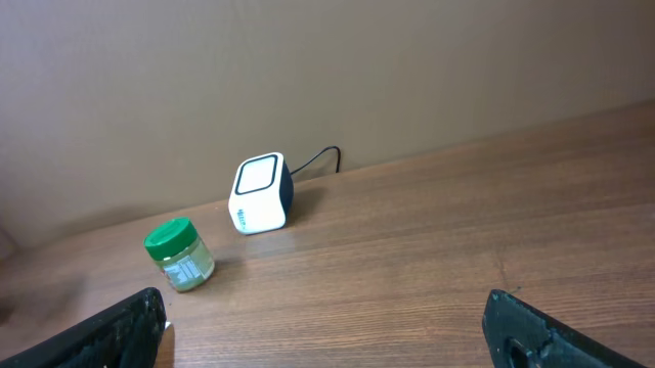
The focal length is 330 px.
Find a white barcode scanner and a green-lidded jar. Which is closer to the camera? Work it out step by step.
White barcode scanner: pixel (262, 188), depth ≈ 52.3 cm
Green-lidded jar: pixel (176, 248), depth ≈ 42.8 cm
Comparison: 42.8 < 52.3
Closer: green-lidded jar
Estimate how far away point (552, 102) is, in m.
0.540
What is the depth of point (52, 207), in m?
0.812
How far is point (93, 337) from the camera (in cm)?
6.7
